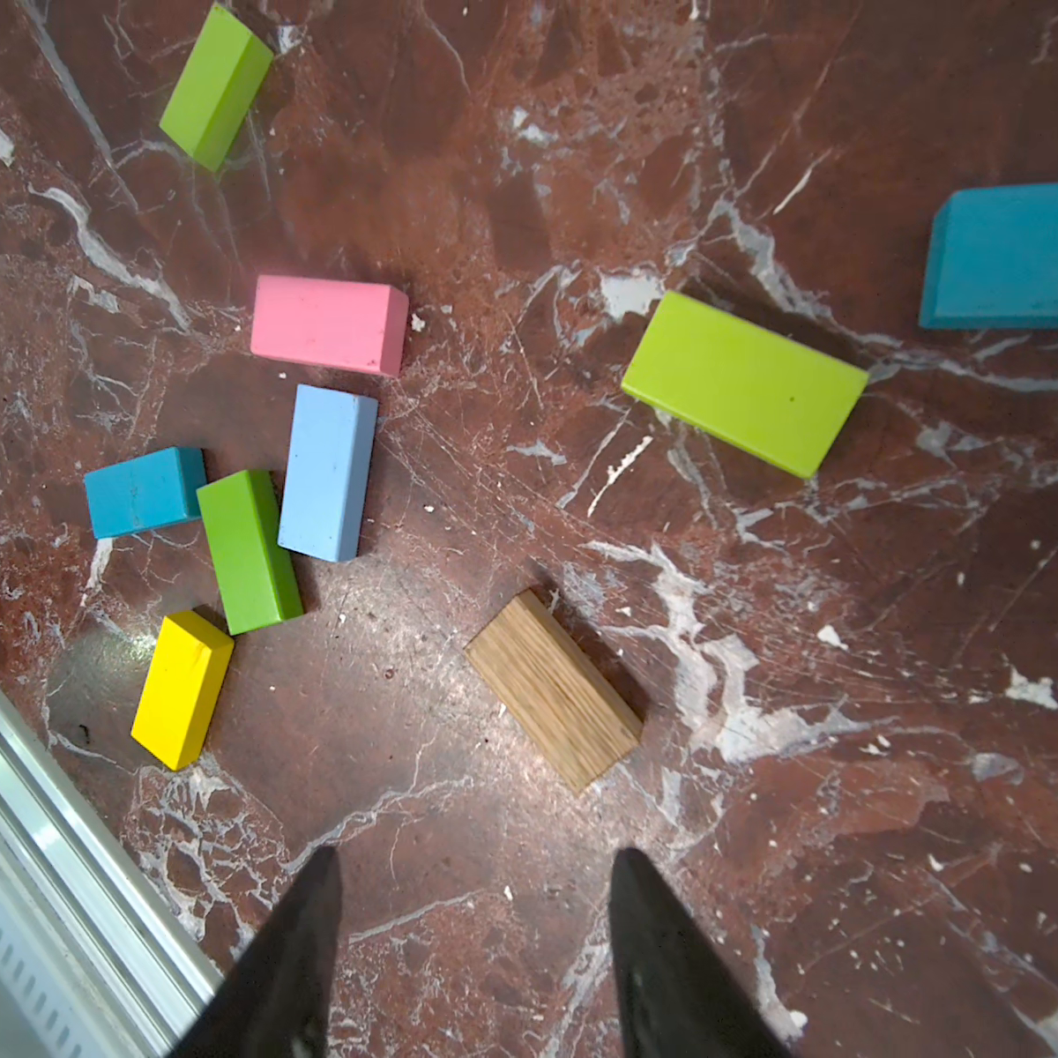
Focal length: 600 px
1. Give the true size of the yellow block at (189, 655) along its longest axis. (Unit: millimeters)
I make the yellow block at (189, 655) about 64 mm.
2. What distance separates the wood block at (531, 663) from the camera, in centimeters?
Maybe 20.3 cm.
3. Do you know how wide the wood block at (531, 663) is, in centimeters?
Probably around 3.1 cm.
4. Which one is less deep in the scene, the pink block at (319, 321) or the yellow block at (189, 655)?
It's the pink block.
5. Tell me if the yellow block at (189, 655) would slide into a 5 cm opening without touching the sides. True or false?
True.
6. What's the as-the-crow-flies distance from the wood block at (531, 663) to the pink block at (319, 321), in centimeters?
I'd say 14.1 cm.
